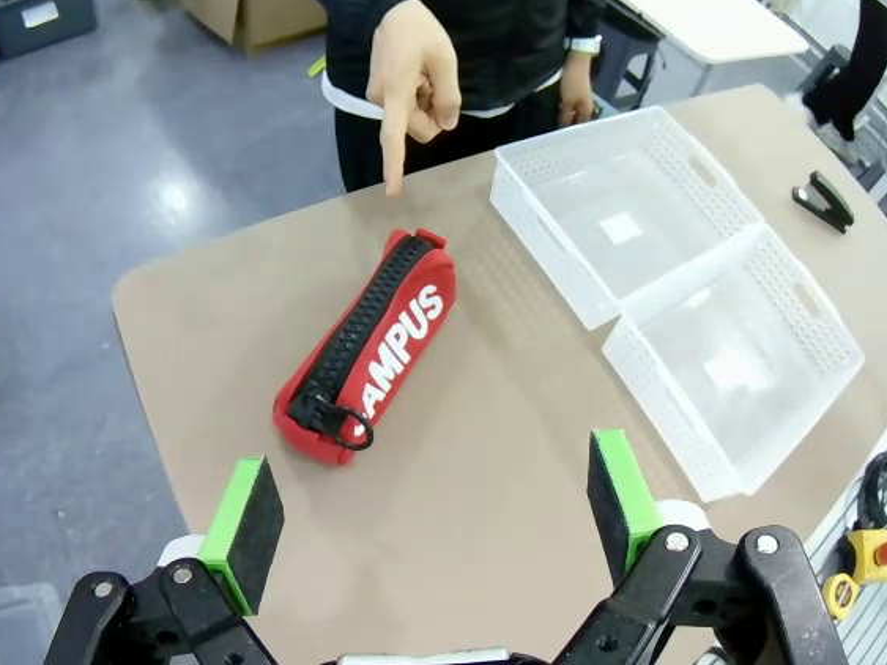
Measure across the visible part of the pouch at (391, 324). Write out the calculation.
Real span ~ 21.4 cm
Endpoints: (301, 451), (446, 247)
Span in pixels = sqrt((446 - 301)**2 + (451 - 247)**2) = 250 px
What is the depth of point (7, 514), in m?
1.148
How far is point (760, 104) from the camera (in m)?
0.879
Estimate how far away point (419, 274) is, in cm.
47.7
